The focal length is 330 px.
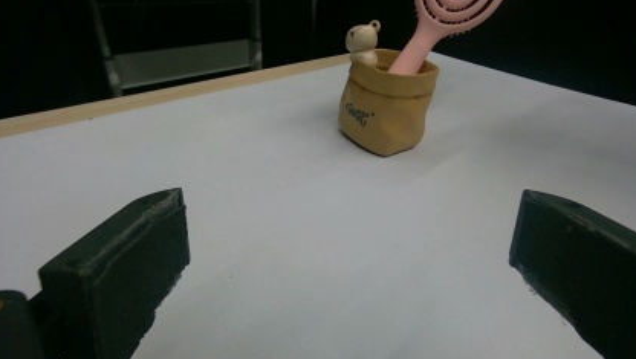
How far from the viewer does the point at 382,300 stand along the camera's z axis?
0.185 metres

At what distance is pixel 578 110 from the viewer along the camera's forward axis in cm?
45.0

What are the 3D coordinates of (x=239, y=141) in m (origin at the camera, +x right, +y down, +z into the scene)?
(-0.074, -0.036, 0.314)

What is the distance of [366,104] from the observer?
11.42 inches

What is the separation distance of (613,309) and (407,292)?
5.36 inches

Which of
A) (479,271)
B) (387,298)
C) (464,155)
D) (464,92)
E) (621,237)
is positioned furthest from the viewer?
(464,92)

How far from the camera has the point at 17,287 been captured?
6.84 inches

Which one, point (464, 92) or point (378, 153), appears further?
point (464, 92)

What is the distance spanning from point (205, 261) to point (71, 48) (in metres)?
1.357

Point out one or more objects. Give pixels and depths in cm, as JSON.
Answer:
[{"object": "small tan paper bag", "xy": [386, 103], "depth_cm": 27.7}]

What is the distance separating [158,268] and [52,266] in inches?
0.86

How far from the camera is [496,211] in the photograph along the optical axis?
0.257 metres

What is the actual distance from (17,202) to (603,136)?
0.569 m

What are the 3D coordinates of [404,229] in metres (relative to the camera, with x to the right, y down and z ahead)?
(0.061, 0.035, 0.233)

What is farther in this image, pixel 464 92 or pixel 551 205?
pixel 464 92

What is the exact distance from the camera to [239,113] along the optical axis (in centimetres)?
36.0

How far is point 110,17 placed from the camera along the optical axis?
4.531ft

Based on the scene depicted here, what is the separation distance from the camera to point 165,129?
1.053ft
